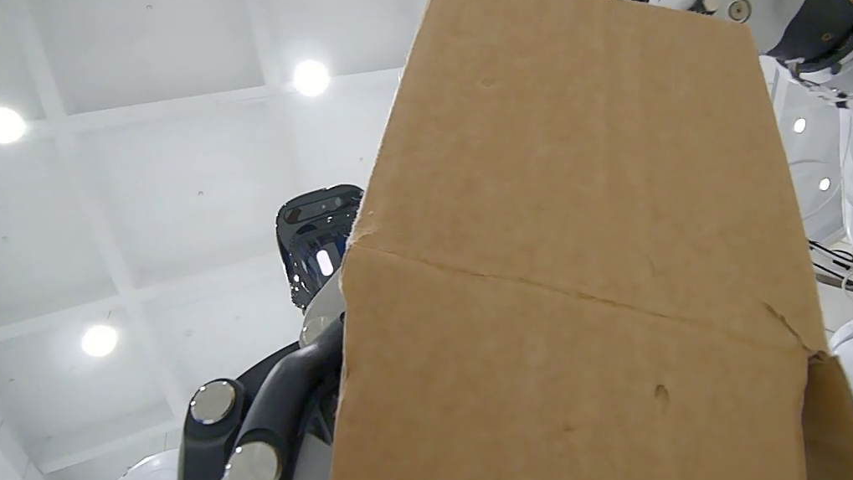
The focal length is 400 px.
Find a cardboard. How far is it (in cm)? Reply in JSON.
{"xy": [587, 322], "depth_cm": 6.2}
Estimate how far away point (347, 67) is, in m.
3.36
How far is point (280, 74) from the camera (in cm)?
325.2
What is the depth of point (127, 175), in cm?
327.0
